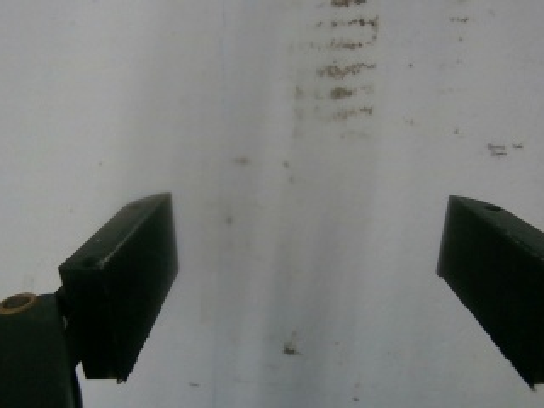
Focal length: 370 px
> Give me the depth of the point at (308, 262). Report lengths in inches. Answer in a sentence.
Looking through the camera, the point at (308, 262) is about 7.6 in away.
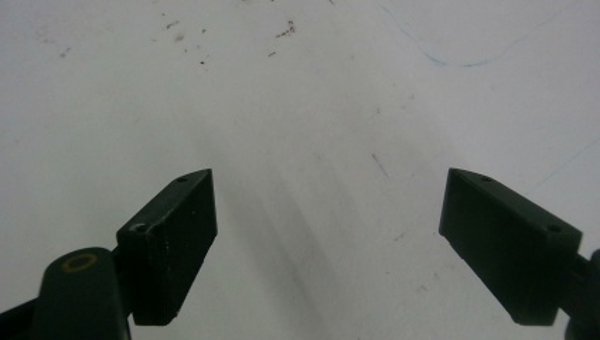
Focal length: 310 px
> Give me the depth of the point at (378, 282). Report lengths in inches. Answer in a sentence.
Looking through the camera, the point at (378, 282) is about 6.1 in away.
